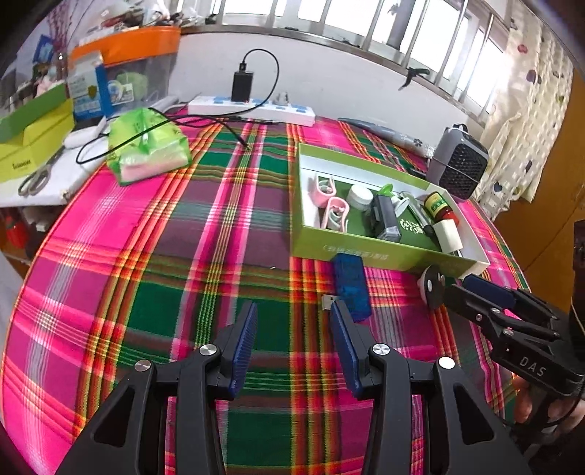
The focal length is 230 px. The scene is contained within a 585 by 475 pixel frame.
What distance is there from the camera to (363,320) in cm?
15.7

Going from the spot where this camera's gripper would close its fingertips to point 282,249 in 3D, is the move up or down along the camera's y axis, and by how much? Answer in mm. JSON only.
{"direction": "up", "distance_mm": 34}

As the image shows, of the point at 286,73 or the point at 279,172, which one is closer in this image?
the point at 279,172

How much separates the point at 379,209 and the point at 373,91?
55.3cm

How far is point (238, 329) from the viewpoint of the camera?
9.2 centimetres

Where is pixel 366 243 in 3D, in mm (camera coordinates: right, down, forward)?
(58, -4, 167)

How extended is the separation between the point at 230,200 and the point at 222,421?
7.40 inches

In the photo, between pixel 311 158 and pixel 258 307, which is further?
pixel 311 158

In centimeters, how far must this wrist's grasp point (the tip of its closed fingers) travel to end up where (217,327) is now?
5.0

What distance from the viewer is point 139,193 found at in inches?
7.61

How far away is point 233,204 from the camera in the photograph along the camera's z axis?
0.688 ft

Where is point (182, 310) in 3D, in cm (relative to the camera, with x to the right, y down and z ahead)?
(-7.3, 4.1, 13.5)

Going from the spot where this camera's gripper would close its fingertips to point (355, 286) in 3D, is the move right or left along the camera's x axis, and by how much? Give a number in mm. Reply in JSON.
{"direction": "right", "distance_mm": 47}

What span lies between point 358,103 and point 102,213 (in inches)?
26.97

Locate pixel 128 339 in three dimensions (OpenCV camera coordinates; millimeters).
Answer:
(-107, 59, 110)

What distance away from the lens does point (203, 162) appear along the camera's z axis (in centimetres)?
24.6

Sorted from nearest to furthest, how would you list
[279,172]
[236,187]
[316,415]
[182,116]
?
1. [316,415]
2. [236,187]
3. [279,172]
4. [182,116]

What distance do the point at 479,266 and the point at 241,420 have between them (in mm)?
276

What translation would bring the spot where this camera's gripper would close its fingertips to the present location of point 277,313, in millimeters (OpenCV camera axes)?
(-9, 9, 19)

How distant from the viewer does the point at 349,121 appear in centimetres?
48.6

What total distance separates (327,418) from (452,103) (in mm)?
917

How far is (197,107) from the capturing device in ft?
1.12

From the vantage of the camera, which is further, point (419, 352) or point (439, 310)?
point (439, 310)

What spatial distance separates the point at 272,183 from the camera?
240 mm

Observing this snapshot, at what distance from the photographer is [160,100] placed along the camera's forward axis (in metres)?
0.43

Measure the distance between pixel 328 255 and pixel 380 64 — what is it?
2.131 feet

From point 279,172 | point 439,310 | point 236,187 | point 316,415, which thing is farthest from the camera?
point 279,172
